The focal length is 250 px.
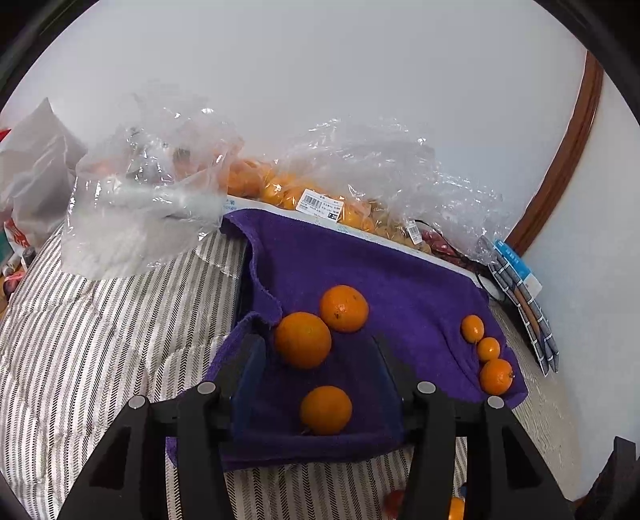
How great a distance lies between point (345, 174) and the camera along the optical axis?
1.160 feet

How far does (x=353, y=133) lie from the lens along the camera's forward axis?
341 mm

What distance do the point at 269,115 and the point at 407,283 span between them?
1.030 ft

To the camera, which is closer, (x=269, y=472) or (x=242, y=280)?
(x=269, y=472)

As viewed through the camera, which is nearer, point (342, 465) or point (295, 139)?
point (342, 465)

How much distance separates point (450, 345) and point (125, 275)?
1.112 feet

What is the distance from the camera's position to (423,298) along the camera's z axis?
0.292 m

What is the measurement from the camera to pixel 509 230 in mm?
566

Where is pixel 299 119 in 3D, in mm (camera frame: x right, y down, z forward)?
(-25, -240, 320)

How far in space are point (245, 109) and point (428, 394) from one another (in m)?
0.394

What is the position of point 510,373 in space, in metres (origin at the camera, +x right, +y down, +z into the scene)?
(0.214, 0.106, 0.192)

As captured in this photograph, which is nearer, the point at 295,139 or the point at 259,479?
the point at 259,479

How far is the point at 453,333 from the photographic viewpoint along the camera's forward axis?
262 millimetres

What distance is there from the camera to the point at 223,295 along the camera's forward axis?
196 millimetres

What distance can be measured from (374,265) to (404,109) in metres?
0.285

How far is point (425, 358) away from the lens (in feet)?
0.729

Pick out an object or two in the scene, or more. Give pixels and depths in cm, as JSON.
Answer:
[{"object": "plush purple towel", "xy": [400, 280], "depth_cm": 29.6}]

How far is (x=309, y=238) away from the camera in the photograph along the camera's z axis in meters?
0.252
